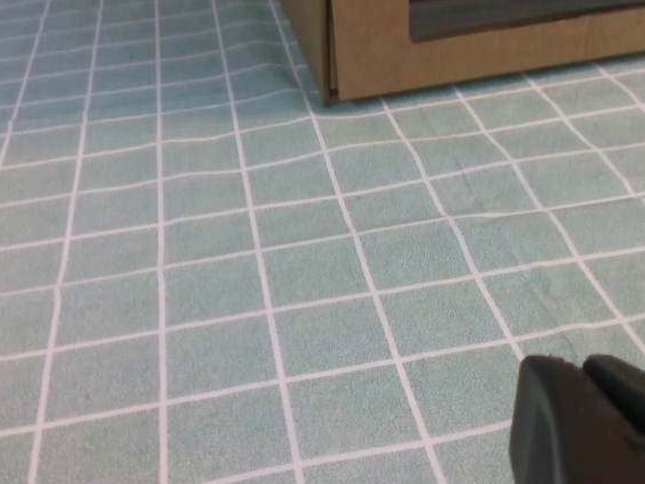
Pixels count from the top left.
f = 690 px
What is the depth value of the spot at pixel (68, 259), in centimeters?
33.7

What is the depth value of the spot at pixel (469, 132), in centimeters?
40.6

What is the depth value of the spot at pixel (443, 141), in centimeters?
40.0

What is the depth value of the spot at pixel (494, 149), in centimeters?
39.0

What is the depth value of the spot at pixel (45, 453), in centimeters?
25.1

